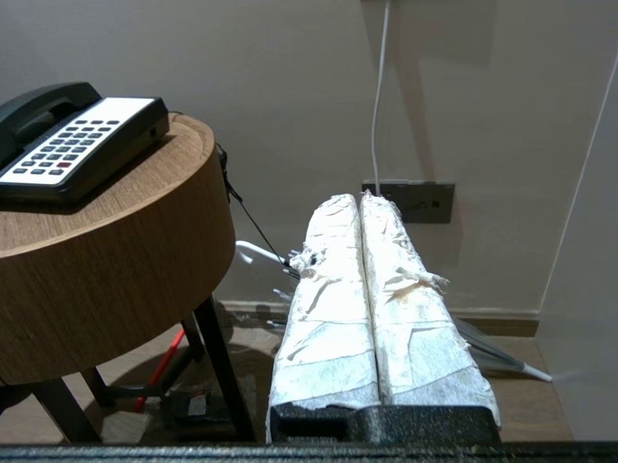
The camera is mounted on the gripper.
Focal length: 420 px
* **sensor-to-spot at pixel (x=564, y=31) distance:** 24.0 inches
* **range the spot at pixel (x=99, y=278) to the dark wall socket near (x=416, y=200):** 23.2 inches
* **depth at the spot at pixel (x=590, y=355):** 27.1 inches
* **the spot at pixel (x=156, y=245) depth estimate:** 16.9 inches
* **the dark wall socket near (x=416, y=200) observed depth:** 31.9 inches
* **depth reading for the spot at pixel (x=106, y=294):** 16.3 inches
